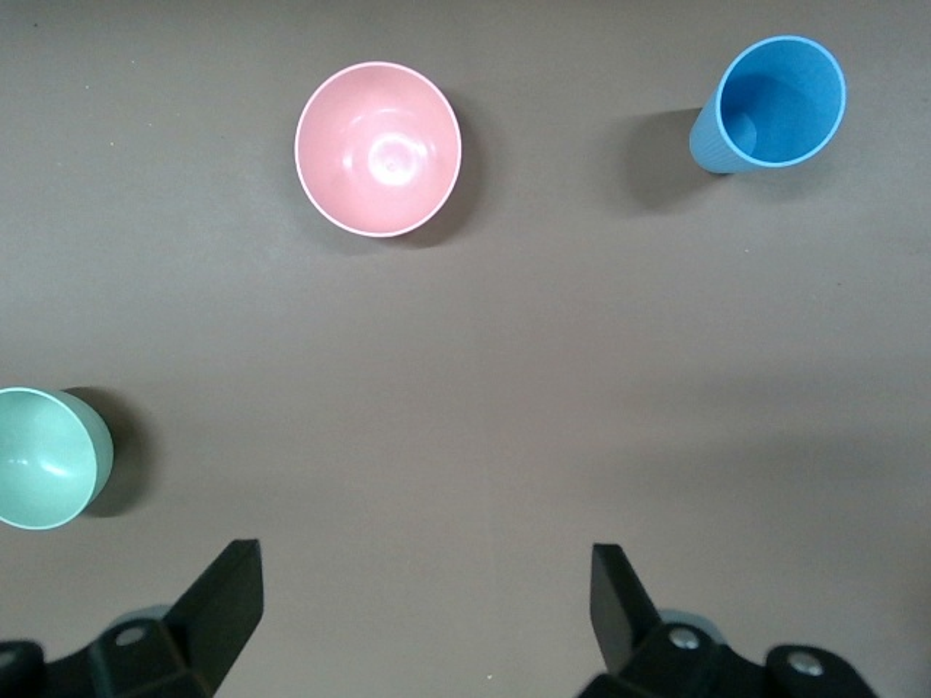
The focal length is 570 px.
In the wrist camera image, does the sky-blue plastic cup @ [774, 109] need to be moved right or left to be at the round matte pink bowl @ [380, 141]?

left

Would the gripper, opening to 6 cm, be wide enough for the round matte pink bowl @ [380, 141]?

nope

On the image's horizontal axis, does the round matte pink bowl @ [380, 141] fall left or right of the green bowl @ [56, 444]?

right

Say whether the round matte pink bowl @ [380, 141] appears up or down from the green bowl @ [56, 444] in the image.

up

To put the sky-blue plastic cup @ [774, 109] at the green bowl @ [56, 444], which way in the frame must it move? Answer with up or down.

down

